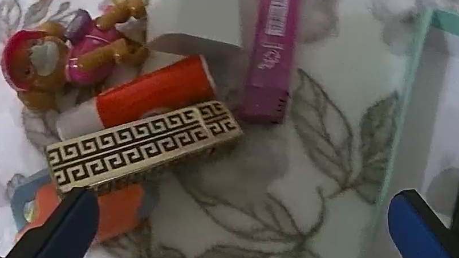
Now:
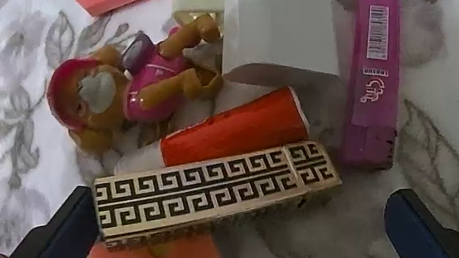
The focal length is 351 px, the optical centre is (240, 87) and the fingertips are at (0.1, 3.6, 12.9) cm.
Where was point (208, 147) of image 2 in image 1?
[134, 104]
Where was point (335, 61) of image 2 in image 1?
[239, 36]
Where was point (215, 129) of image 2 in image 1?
[140, 88]
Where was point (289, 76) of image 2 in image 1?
[201, 46]
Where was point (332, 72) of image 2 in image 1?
[237, 44]
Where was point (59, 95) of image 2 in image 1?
[11, 62]
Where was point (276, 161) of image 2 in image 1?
[189, 118]
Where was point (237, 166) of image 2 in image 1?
[158, 124]
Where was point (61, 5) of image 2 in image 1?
out of view
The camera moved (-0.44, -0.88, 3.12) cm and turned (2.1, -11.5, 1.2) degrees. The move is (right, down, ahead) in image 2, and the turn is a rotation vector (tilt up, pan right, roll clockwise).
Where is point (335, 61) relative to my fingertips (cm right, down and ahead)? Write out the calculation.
Same point in image 1: (239, 36)
Lens distortion: too large to triangulate
Estimated depth ≈ 12.7 cm
Right of the camera = (x - centre x) · depth / focal length = (335 - 240) · 12.7 / 351 = 3.4 cm
Down from the camera = (y - centre y) · depth / focal length = (61 - 87) · 12.7 / 351 = -0.9 cm
From the fingertips = (right, down, depth) - fingertips = (3.4, -0.9, 12.7) - (0.1, 3.6, 12.9) = (3.3, -4.5, -0.2) cm
Would the fingertips close on that exact spot? no
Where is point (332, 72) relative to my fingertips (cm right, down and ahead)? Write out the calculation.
Same point in image 1: (237, 44)
Lens distortion: too large to triangulate
Estimated depth ≈ 12.5 cm
Right of the camera = (x - centre x) · depth / focal length = (332 - 240) · 12.5 / 351 = 3.3 cm
Down from the camera = (y - centre y) · depth / focal length = (72 - 87) · 12.5 / 351 = -0.5 cm
From the fingertips = (right, down, depth) - fingertips = (3.3, -0.5, 12.5) - (0.1, 3.6, 12.9) = (3.2, -4.1, -0.4) cm
Would the fingertips close on that exact spot? no
